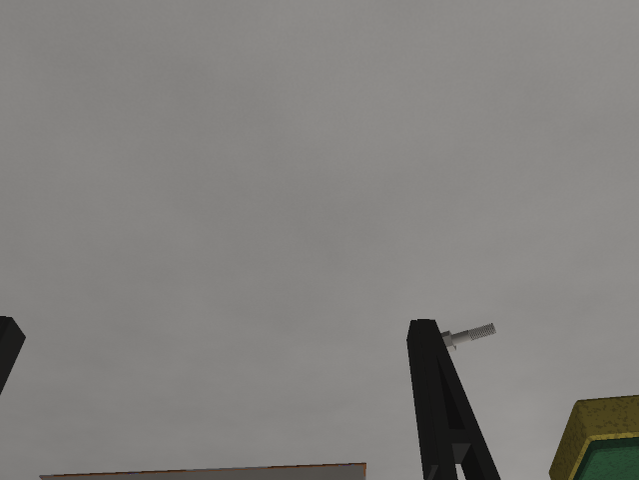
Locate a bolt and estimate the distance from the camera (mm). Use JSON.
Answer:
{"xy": [466, 336], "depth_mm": 231}

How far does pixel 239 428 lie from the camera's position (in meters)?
0.300

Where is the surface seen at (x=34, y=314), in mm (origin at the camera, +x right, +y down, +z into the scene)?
(-118, 31, 224)

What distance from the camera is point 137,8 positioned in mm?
136

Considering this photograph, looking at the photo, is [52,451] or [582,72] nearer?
[582,72]

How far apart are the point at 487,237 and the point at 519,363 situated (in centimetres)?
9.2

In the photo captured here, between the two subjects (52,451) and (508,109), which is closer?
(508,109)

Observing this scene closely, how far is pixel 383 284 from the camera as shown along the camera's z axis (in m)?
0.214

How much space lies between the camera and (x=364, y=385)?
269 mm

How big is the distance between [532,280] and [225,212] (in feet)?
0.403

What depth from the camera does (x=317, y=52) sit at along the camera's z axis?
145 millimetres

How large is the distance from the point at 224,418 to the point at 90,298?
11.1 cm

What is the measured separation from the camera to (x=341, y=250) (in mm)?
200

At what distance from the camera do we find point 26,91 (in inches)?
5.98

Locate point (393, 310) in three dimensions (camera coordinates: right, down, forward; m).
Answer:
(0.031, 0.029, 0.226)

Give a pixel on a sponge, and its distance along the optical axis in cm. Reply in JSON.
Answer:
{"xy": [600, 441], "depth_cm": 26.5}

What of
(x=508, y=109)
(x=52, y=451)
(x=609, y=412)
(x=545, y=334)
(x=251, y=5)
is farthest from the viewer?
(x=52, y=451)

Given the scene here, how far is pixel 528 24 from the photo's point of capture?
0.141 m

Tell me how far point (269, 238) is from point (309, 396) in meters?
0.115
